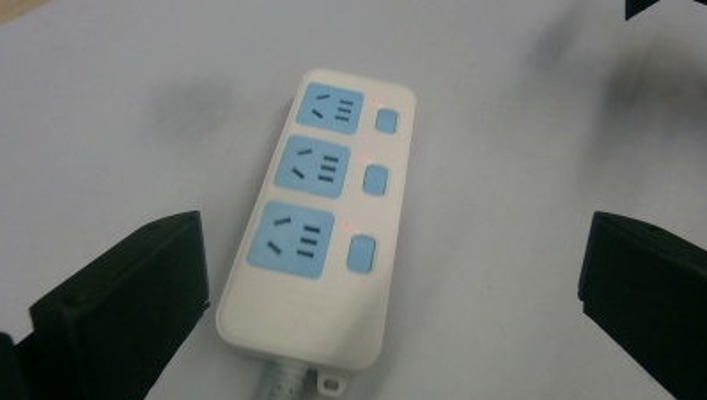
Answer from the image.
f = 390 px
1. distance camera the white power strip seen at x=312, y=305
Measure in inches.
6.6
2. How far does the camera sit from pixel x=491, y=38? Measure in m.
0.319
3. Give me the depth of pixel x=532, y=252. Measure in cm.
22.3
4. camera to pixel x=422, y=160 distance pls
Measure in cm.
24.9
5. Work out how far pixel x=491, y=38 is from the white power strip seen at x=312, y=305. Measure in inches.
10.7
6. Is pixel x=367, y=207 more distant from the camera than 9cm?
yes
